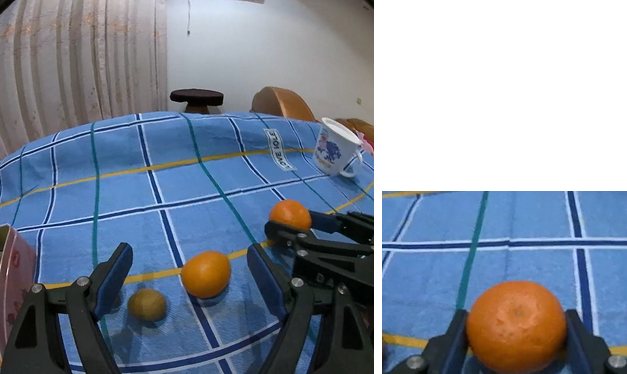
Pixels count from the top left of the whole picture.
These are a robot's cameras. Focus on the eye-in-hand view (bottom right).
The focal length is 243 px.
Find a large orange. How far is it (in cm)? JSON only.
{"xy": [517, 328], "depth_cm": 9.6}
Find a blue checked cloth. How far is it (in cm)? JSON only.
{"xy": [522, 206], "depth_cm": 19.9}
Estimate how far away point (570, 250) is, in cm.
16.3
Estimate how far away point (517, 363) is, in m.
0.094
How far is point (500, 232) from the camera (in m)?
0.183
